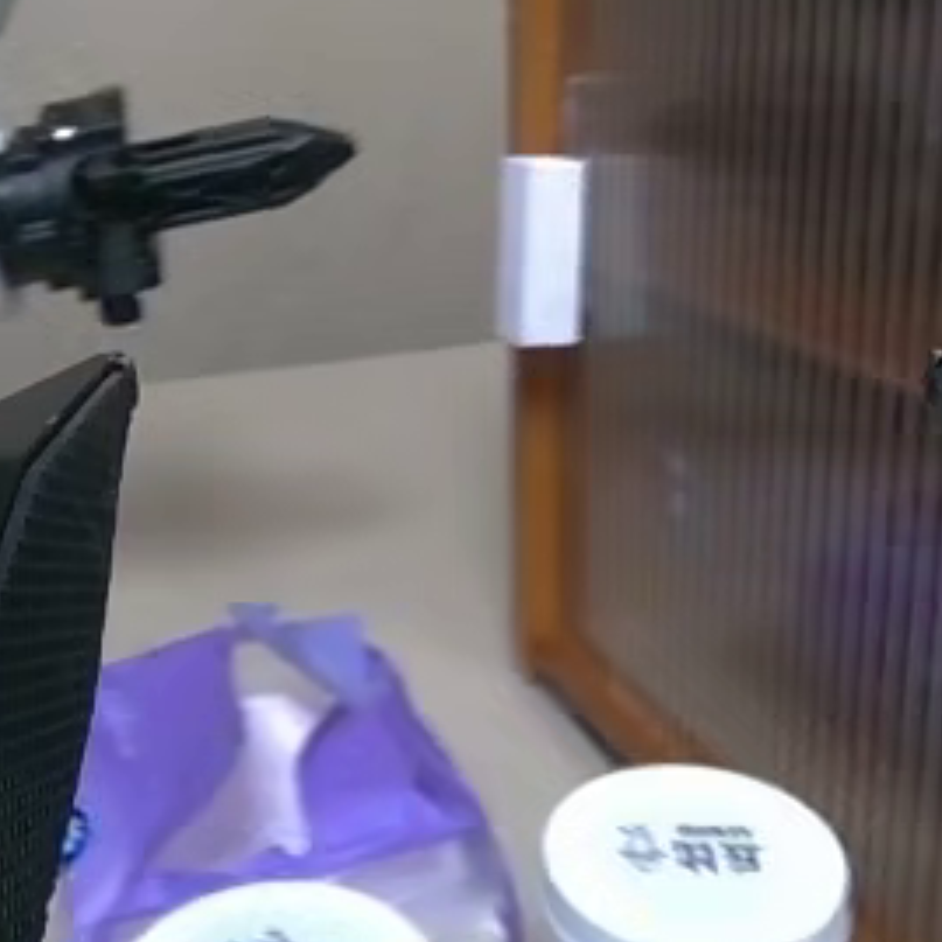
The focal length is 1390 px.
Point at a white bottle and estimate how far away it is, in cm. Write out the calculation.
Position in the image: (698, 884)
Edges: (543, 883), (847, 891)
Span in pixels = √((847 − 543)² + (891 − 883)²) = 304 px
True span ≈ 4.8 cm
Distance = focal length × true span ÷ span in pixels = 1390 × 4.8 ÷ 304 = 21.9 cm
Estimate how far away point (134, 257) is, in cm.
43.4
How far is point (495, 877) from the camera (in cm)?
30.2
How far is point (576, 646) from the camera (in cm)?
44.3
